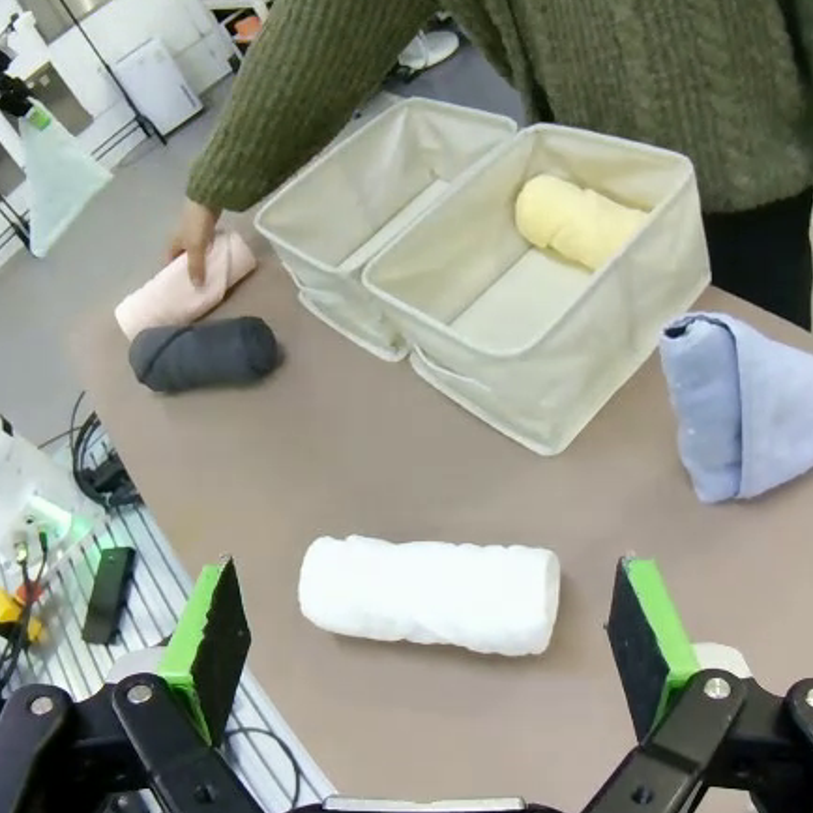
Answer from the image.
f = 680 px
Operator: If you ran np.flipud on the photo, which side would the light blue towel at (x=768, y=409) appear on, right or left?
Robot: right
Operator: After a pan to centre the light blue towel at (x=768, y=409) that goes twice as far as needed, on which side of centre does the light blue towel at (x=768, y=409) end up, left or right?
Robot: left
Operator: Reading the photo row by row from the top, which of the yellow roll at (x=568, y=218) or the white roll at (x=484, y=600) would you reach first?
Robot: the yellow roll
